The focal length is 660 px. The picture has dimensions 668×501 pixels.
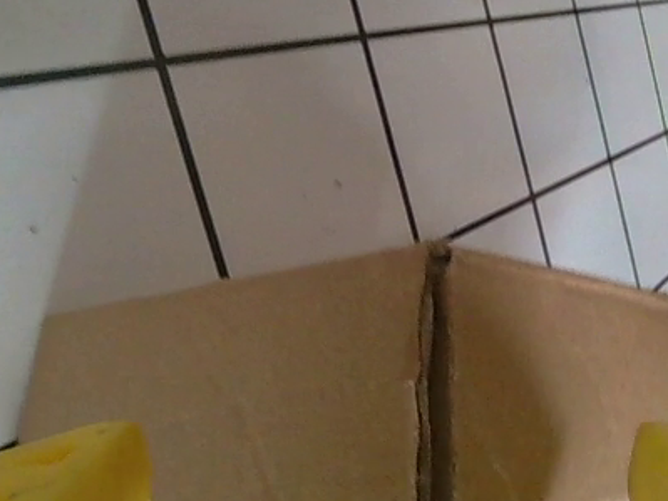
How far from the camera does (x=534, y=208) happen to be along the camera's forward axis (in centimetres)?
36.7

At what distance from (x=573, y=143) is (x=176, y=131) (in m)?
0.266

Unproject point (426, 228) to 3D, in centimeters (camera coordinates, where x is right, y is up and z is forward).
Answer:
(4.3, 1.0, 30.8)

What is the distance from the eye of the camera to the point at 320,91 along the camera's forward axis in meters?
0.272

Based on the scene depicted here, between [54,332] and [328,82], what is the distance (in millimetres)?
144

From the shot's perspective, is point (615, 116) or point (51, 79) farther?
point (615, 116)

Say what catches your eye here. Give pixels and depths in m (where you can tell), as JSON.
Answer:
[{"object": "table", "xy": [280, 141], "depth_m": 0.257}, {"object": "paper box", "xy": [349, 426]}]

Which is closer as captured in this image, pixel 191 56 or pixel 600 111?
pixel 191 56

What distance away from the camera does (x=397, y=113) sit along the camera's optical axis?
0.300m

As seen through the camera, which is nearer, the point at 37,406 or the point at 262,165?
the point at 37,406

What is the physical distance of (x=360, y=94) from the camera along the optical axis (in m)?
0.285

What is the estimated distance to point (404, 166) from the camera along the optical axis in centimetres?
30.1

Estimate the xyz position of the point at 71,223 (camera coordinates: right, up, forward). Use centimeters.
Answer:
(-7.9, 0.8, 20.6)

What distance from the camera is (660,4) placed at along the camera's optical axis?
0.501 m

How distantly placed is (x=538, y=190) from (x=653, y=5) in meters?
0.242

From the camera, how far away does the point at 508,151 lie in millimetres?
354

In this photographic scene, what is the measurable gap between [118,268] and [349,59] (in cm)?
13.4

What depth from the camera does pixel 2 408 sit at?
0.192m
